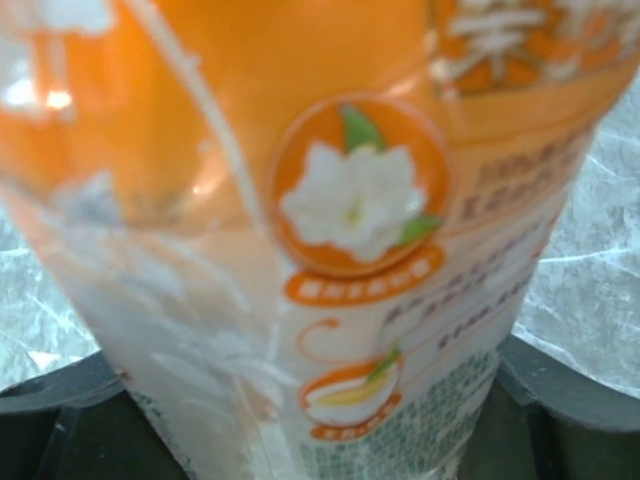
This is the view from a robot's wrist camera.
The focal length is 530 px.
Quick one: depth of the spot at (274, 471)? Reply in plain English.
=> From the lens, the spot at (274, 471) is about 3.0 inches away.
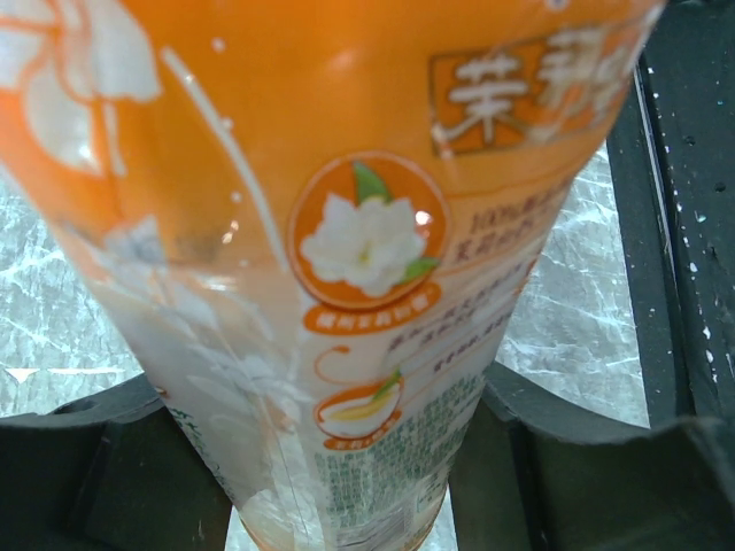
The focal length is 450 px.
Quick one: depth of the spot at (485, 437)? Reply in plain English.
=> From the lens, the spot at (485, 437) is about 3.4 inches away.
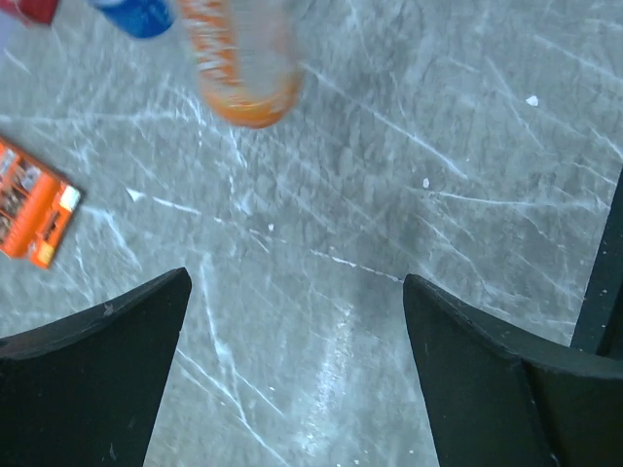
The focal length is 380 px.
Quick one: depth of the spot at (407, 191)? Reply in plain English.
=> From the lens, the spot at (407, 191) is about 12.8 inches away.
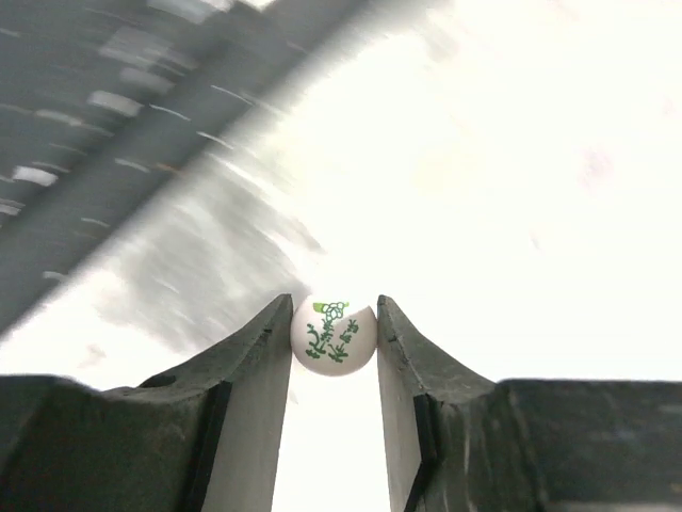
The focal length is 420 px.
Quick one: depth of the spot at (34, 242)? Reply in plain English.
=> From the lens, the spot at (34, 242) is about 6.2 inches away.
